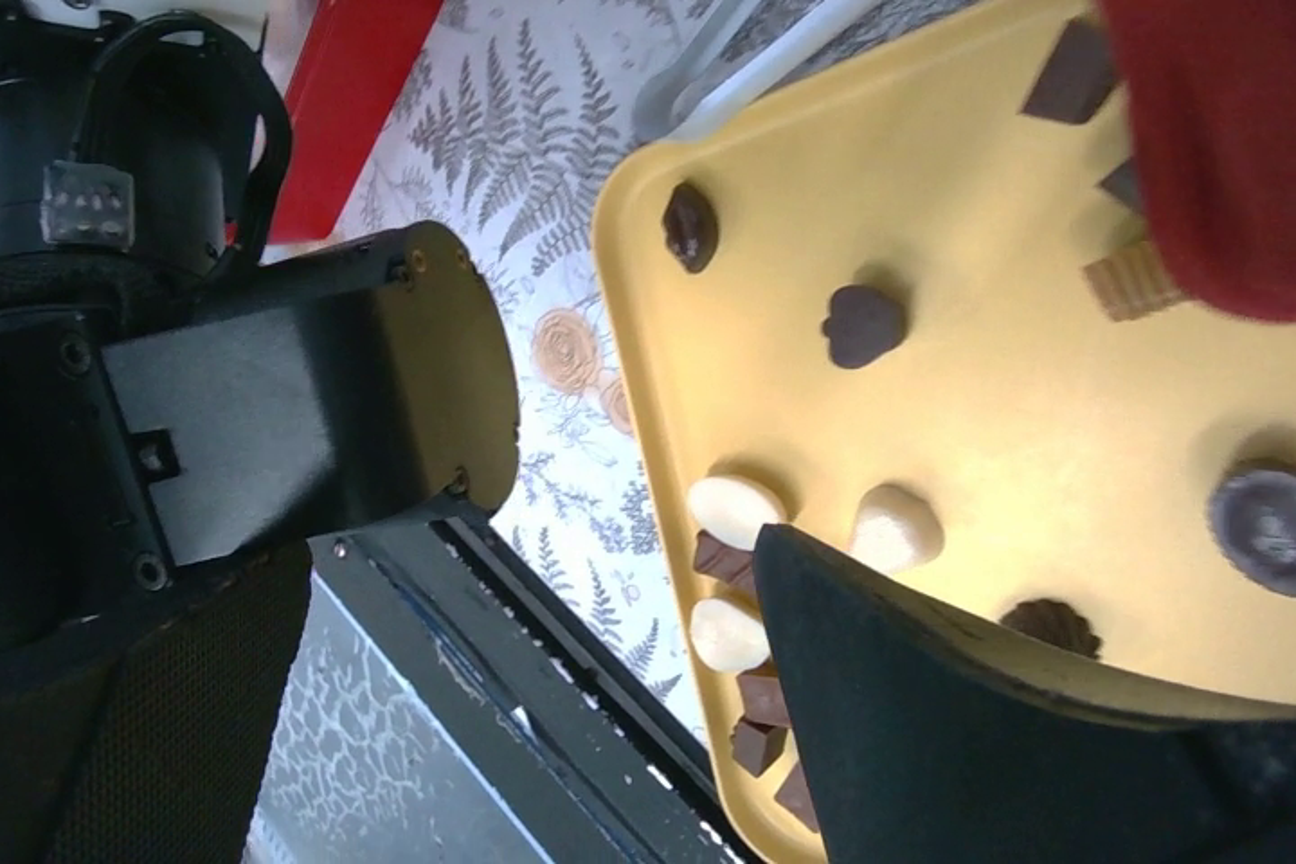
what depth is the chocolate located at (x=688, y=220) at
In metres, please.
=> 0.285
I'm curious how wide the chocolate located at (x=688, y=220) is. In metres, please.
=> 0.020
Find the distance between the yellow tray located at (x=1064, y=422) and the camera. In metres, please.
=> 0.233
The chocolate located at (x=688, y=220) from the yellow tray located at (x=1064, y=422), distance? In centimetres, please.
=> 13.8
